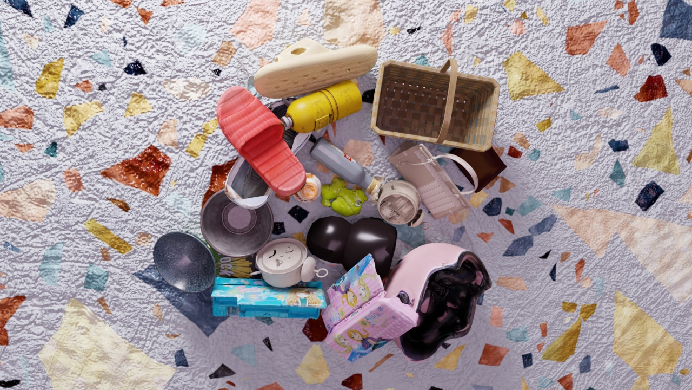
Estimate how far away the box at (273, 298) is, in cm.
102.3
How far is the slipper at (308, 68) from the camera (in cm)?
99.8
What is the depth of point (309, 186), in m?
0.98
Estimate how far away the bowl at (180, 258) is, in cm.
99.2
